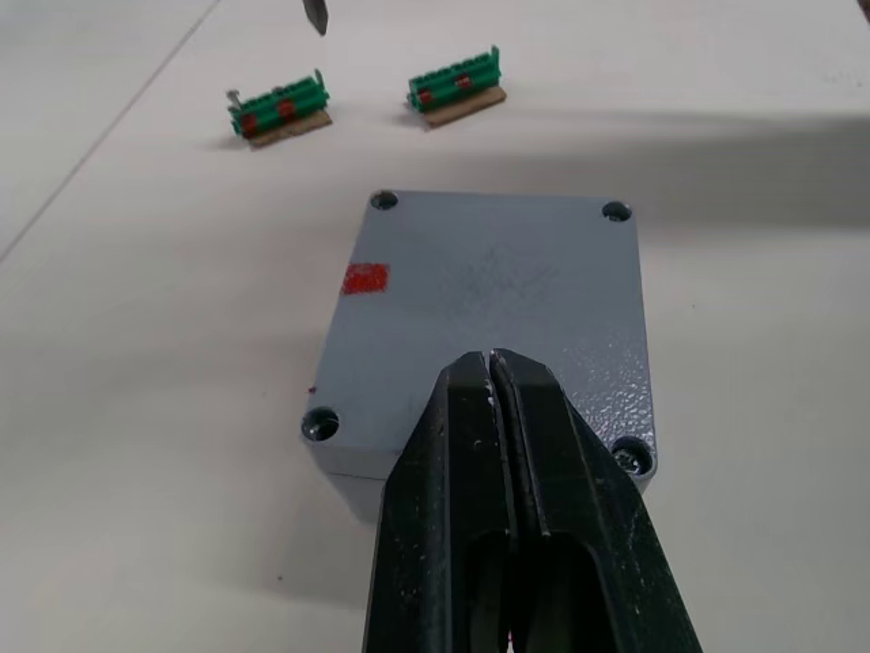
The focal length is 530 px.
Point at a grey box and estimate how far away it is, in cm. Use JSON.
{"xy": [533, 278], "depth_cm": 12.5}
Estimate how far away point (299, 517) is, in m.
0.139
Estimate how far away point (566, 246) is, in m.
0.128
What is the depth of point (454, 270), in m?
0.128
